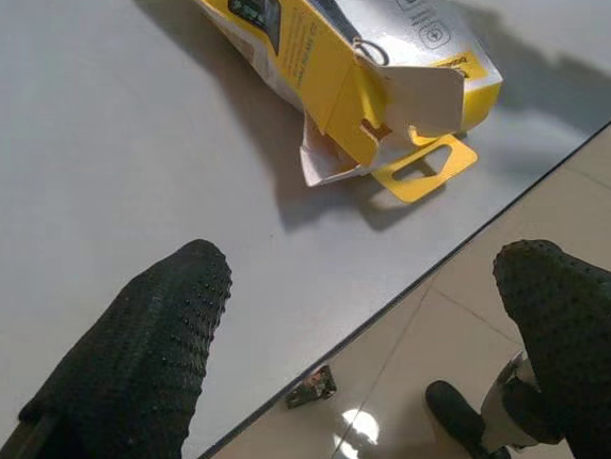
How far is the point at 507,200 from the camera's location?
20.4cm

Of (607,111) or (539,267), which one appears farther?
(607,111)

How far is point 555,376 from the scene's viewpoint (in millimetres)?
76

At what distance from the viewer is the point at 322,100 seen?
0.516 ft

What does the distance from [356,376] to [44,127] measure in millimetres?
747

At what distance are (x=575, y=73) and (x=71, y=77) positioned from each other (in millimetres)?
274

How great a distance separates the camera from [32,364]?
0.494ft

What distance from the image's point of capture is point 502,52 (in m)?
0.247

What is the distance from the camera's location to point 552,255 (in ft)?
0.272

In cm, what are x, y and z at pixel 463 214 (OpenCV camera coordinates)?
(7.3, -0.7, 19.7)

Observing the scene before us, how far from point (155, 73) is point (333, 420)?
0.737 meters

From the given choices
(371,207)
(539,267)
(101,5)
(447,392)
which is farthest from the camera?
(447,392)

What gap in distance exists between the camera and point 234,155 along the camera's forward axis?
0.195 meters

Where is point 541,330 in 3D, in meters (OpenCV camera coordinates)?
(0.045, 0.019, 0.081)

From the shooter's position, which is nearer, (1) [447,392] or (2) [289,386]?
(2) [289,386]

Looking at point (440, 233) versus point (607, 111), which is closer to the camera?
point (440, 233)

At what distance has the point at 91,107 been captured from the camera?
201 millimetres

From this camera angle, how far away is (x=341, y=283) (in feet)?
0.574

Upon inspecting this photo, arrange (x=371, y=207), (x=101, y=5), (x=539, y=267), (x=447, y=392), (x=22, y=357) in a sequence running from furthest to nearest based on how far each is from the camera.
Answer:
(x=447, y=392) > (x=101, y=5) > (x=371, y=207) > (x=22, y=357) > (x=539, y=267)

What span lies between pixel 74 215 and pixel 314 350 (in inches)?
4.29

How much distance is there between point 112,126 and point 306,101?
9.3 cm

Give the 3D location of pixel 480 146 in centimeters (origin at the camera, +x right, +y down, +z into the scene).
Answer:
(8.8, -4.2, 21.5)

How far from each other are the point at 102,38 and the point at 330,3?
0.391 ft
